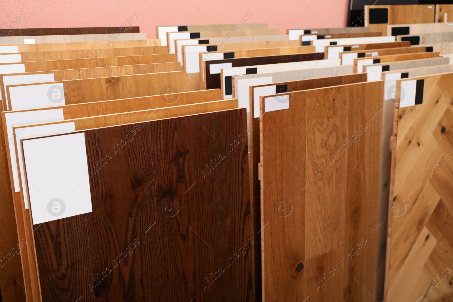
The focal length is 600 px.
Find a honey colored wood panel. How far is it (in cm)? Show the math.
Position in the image: (119, 87)
Edges: (7, 95), (187, 82)
Size in pixels = sqrt((187 - 7)**2 + (95 - 82)**2) = 180 px
True size ~ 60.0 cm
Depth = focal length * true size / size in pixels = 600 * 60.0 / 180 = 200.0 cm
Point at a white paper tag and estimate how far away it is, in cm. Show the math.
Position in the image: (57, 177)
Edges: (55, 136), (60, 218)
Size in pixels = sqrt((60 - 55)**2 + (218 - 136)**2) = 82 px
True size ~ 23.0 cm
Depth = focal length * true size / size in pixels = 600 * 23.0 / 82 = 168.3 cm
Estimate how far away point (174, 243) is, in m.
1.87
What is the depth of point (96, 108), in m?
1.80
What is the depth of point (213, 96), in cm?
197.7
